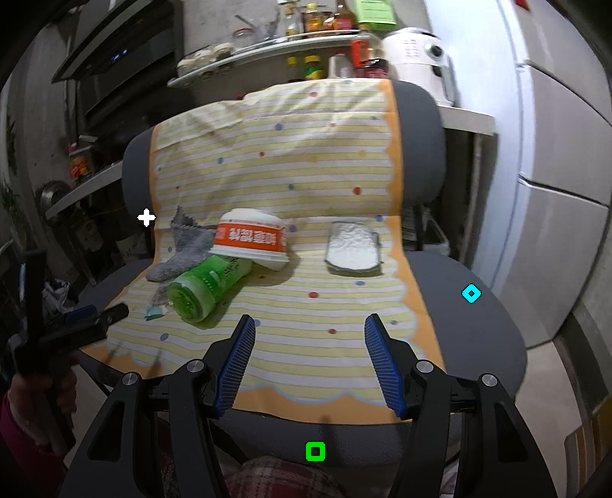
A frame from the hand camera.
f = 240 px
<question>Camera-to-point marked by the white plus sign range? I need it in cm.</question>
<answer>51.6 centimetres</answer>
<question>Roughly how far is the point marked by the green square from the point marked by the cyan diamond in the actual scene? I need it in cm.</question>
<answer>29.4 centimetres</answer>
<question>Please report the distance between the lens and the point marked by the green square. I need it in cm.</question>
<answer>15.8 centimetres</answer>
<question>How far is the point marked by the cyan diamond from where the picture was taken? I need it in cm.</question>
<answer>28.7 centimetres</answer>
